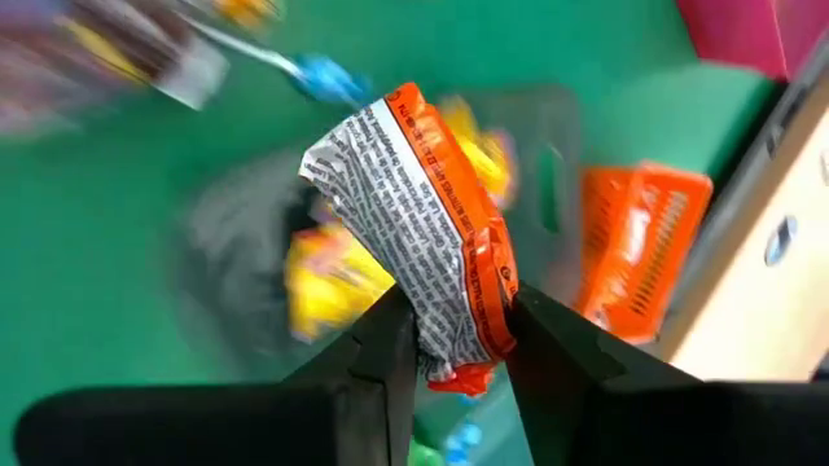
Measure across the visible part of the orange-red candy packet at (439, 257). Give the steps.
Real size ≈ 6.0 cm
Endpoints: (352, 115), (501, 358)
Size in pixels = √((501 - 352)² + (358 - 115)²) = 285 px
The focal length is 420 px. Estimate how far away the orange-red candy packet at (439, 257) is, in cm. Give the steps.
Depth = focal length · real size / size in pixels = 420 · 6.0 / 285 = 8.8 cm
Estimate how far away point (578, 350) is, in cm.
7.0
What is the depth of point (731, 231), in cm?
52.4
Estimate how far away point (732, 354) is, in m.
0.62
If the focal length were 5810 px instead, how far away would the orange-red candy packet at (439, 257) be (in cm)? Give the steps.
Depth = focal length · real size / size in pixels = 5810 · 6.0 / 285 = 122.3 cm
